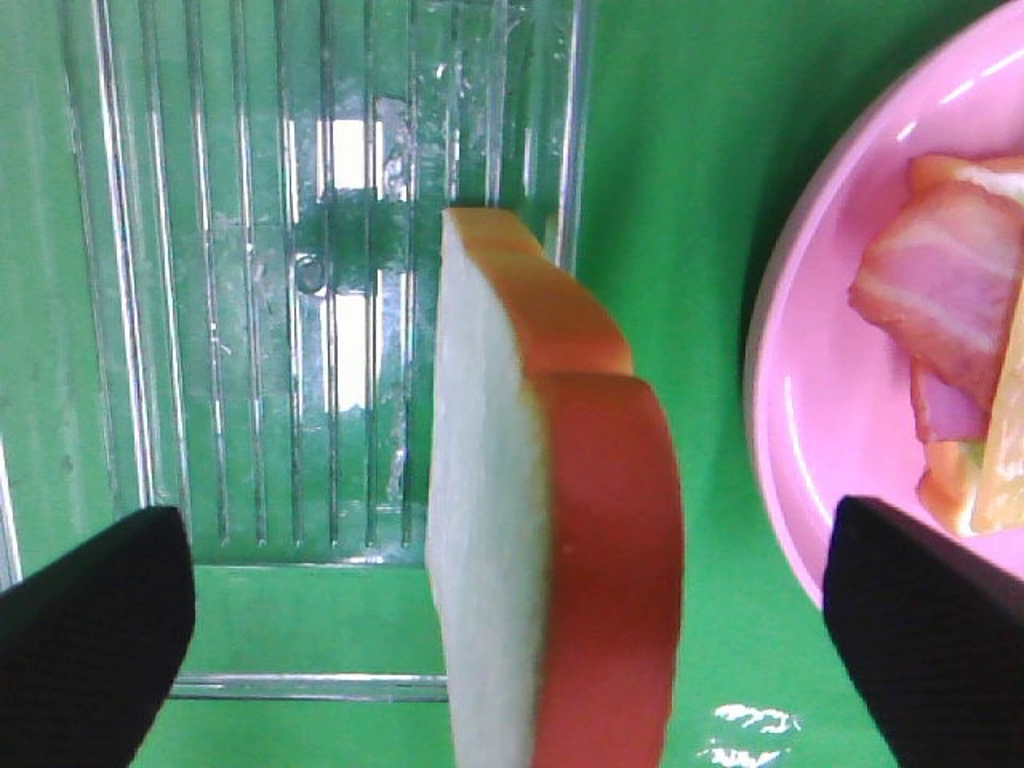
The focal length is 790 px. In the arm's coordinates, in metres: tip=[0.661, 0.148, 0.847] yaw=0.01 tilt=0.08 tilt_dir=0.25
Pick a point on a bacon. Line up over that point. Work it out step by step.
Bacon: pixel (936, 284)
Going straight down, the gripper lands at: (508, 556)
Error right in the picture ~ 0.115 m
Error up in the picture ~ 0.021 m
Picture right, in the arm's axes = (cos(yaw), sin(yaw)) = (cos(0.01), sin(0.01)) = (1.000, 0.010)
Picture up, in the arm's axes = (-sin(yaw), cos(yaw)) = (-0.010, 1.000)
Move = error right * picture right + error up * picture up = 0.115 * (1.000, 0.010) + 0.021 * (-0.010, 1.000) = (0.115, 0.022) m
Goal = tip + move = (0.661, 0.148) + (0.115, 0.022) = (0.776, 0.170) m
Distance to move = sqrt(0.115**2 + 0.022**2) = 0.117 m
Lined up already (within 0.02 m)? 0.117 >= 0.02, so no
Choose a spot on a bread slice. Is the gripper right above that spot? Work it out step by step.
Bread slice: pixel (556, 524)
Going straight down, the gripper lands at: (508, 556)
Error right in the picture ~ 0.004 m
Error up in the picture ~ 0.016 m
Picture right, in the arm's axes = (cos(yaw), sin(yaw)) = (cos(0.01), sin(0.01)) = (1.000, 0.010)
Picture up, in the arm's axes = (-sin(yaw), cos(yaw)) = (-0.010, 1.000)
Move = error right * picture right + error up * picture up = 0.004 * (1.000, 0.010) + 0.016 * (-0.010, 1.000) = (0.004, 0.016) m
Goal = tip + move = (0.661, 0.148) + (0.004, 0.016) = (0.665, 0.164) m
Distance to move = sqrt(0.004**2 + 0.016**2) = 0.016 m
Lined up (within 0.02 m)? 0.016 < 0.02, so yes
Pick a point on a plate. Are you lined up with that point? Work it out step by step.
Plate: pixel (826, 383)
Going straight down, the gripper lands at: (508, 556)
Error right in the picture ~ 0.103 m
Error up in the picture ~ -0.014 m (measured in the arm's xy plane; from this camera angle, the point appears above the landing spot)
Picture right, in the arm's axes = (cos(yaw), sin(yaw)) = (cos(0.01), sin(0.01)) = (1.000, 0.010)
Picture up, in the arm's axes = (-sin(yaw), cos(yaw)) = (-0.010, 1.000)
Move = error right * picture right + error up * picture up = 0.103 * (1.000, 0.010) + (-0.014) * (-0.010, 1.000) = (0.103, -0.013) m
Goal = tip + move = (0.661, 0.148) + (0.103, -0.013) = (0.764, 0.135) m
Distance to move = sqrt(0.103**2 + (-0.013)**2) = 0.104 m
Lined up (within 0.02 m)? 0.104 >= 0.02, so no
